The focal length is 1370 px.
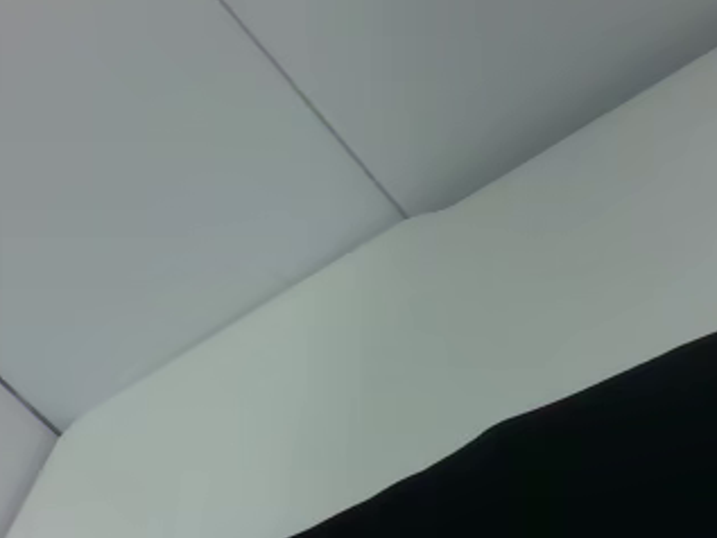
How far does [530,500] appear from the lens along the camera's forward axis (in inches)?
24.01

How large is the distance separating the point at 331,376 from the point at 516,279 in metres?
0.147

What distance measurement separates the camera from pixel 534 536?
23.15 inches

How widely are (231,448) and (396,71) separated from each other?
27.1 cm

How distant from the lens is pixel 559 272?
762 millimetres

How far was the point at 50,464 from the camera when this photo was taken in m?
1.139

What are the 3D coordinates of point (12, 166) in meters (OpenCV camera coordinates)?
(-0.254, -0.075, 1.007)

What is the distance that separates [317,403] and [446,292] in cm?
10.6

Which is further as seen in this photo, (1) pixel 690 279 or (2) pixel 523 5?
(2) pixel 523 5

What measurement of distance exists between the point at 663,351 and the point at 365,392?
0.232 metres

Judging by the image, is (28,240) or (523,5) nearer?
(523,5)

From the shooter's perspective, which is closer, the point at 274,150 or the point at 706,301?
the point at 706,301

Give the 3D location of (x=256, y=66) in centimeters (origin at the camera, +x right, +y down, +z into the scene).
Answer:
(-6.8, -13.5, 92.4)

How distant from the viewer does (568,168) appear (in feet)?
2.821

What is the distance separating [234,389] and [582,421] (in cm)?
39.3

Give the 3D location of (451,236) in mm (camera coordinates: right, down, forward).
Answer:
(61, -21, 907)

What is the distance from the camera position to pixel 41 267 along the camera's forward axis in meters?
1.066

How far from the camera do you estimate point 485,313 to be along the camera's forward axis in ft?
2.591

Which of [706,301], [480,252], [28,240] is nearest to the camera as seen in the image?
[706,301]

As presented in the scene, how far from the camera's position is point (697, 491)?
0.540 metres

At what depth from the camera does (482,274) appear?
0.832 metres

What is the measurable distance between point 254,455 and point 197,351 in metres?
0.238

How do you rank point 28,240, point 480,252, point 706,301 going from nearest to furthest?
point 706,301 < point 480,252 < point 28,240
